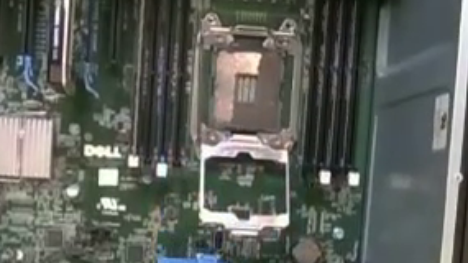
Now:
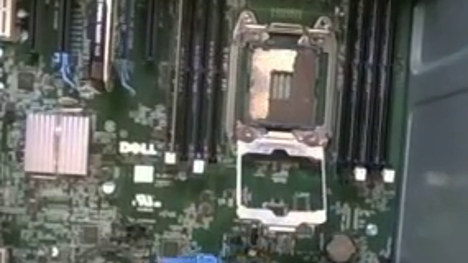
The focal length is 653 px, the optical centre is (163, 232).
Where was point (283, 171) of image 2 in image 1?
[248, 175]
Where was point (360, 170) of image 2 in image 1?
[325, 173]
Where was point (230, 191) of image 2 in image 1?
[195, 194]
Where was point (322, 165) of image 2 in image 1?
[287, 168]
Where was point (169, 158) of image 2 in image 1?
[133, 161]
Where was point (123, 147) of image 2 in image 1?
[88, 150]
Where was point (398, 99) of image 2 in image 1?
[363, 102]
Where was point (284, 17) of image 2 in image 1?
[249, 19]
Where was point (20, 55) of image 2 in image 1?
out of view
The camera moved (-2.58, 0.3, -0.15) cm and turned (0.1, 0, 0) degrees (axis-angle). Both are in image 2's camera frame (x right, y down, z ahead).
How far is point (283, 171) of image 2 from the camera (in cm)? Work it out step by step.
Match in image 1: (248, 175)
Lens distortion: small
Corrected for the turn = (248, 175) rotated by (-0.1, 0, 0) degrees = (248, 176)
Parallax in x = 248 − 283 = -35 px
Pixels from centre = 248 − 163 = 85 px
Depth = (focal length × move right − pixels from centre × move ahead) ÷ parallax = (653 × (-2.58) − 85 × (-0.15)) ÷ (-35) = (-1684.74 − (-12.75)) ÷ (-35) = -1671.99 ÷ (-35) = 47.8 cm
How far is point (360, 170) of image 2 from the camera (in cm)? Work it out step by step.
Match in image 1: (325, 173)
Lens distortion: small
Corrected for the turn = (325, 173) rotated by (-0.1, 0, 0) degrees = (325, 174)
Parallax in x = 325 − 360 = -35 px
Pixels from centre = 325 − 163 = 162 px
Depth = (focal length × move right − pixels from centre × move ahead) ÷ parallax = (653 × (-2.58) − 162 × (-0.15)) ÷ (-35) = (-1684.74 − (-24.3)) ÷ (-35) = -1660.44 ÷ (-35) = 47.4 cm
